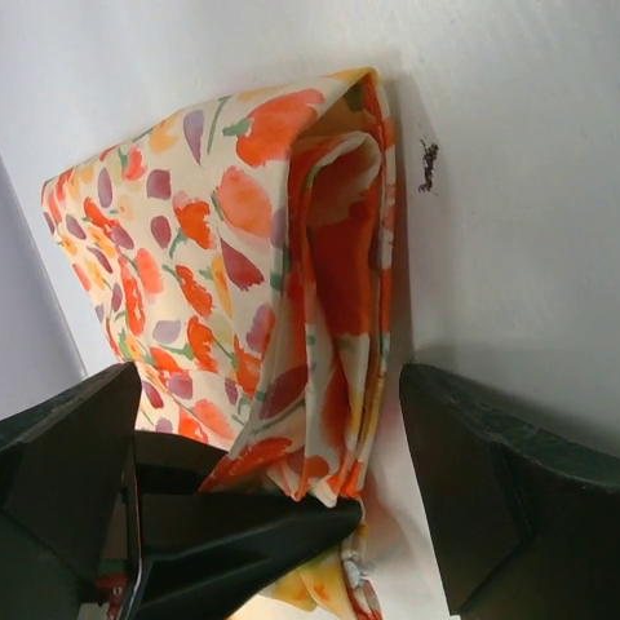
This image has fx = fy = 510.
Input: hand lined up w/ the cloth at (191, 283) to within 2 inches? Reply YES or NO.
Output: YES
Input: Moving forward 1 inch along where it's aimed, does the hand stay short of the cloth at (191, 283)? Reply YES or NO.
Output: YES
